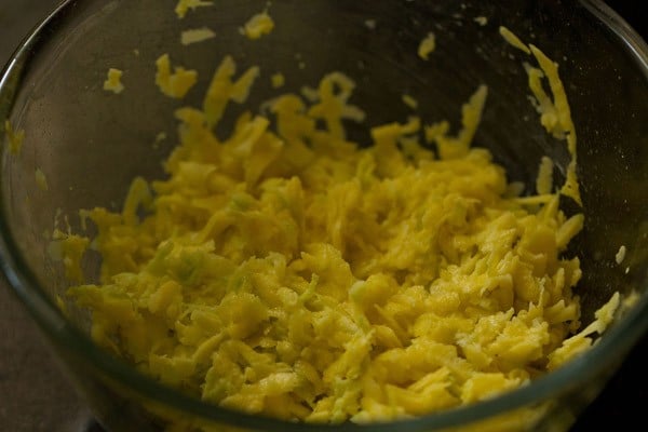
Query: Estimate depth: the yellow food in bowl at (336, 261). Measure in inches.
Result: 14.3 inches
Query: Tell me if the point at (88, 363) is farther away than the point at (405, 253).
Result: no
Query: Estimate the camera's range to the point at (437, 49). Measure in inches.
Result: 15.8 inches
Query: From this vantage point, how far off is the point at (54, 200), in inches?
Result: 14.0 inches
